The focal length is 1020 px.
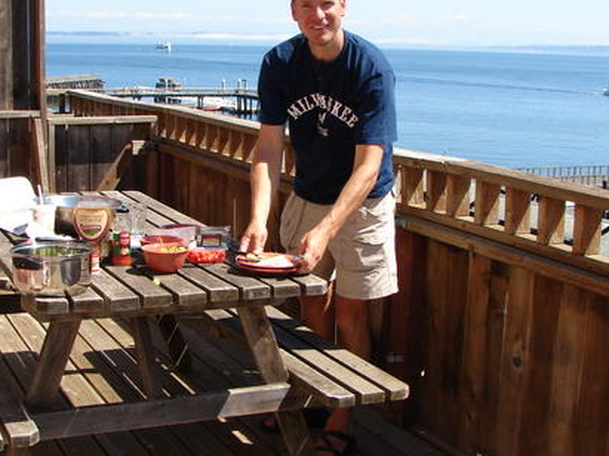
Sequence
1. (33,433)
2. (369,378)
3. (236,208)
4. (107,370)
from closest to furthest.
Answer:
(33,433)
(369,378)
(107,370)
(236,208)

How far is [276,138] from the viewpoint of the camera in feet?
12.6

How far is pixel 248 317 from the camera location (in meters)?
3.27

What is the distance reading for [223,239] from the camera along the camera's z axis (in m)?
3.52

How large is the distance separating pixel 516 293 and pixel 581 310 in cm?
34

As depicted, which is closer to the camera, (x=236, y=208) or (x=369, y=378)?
(x=369, y=378)

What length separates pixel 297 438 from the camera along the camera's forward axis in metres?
3.49

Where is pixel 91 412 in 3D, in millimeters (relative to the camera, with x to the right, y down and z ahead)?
(-650, 562, 3095)

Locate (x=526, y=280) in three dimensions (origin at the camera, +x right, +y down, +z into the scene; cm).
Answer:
(77, 18, 355)

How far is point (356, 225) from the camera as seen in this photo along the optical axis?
367 cm

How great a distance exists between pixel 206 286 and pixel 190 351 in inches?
76.6

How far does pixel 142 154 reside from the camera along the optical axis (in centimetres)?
701

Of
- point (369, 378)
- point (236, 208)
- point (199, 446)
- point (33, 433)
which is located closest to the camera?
point (33, 433)

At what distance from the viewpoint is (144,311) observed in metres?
2.93

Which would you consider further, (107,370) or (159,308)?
(107,370)

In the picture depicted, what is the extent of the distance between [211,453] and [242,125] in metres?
2.23

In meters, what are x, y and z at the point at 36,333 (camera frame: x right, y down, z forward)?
(-1.38, 0.54, 5.21)

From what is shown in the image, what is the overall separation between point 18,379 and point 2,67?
2474mm

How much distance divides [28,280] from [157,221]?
1.28 m

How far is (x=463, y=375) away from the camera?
391 centimetres

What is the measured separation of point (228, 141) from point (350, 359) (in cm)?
259

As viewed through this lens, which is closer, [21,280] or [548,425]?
[21,280]

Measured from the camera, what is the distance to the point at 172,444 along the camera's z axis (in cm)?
391
